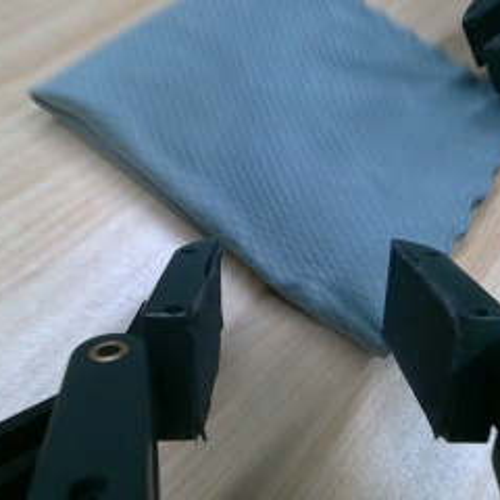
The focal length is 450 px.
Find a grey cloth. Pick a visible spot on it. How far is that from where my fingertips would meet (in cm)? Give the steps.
Where the fingertips would meet: at (299, 280), depth ≈ 11.4 cm
Grey cloth: at (305, 128), depth ≈ 15.0 cm
Ahead = object depth - fingertip depth = 15.0 - 11.4 = 3.6 cm
Right of the fingertips ≈ 0.5 cm
Down from the fingertips ≈ -4.8 cm
Distance = sqrt(ahead^2 + right^2 + down^2) = sqrt(3.6^2 + 0.5^2 + (-4.8)^2) = 6.0 cm
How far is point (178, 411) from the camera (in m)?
0.072
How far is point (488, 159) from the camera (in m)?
0.152
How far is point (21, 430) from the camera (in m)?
0.062
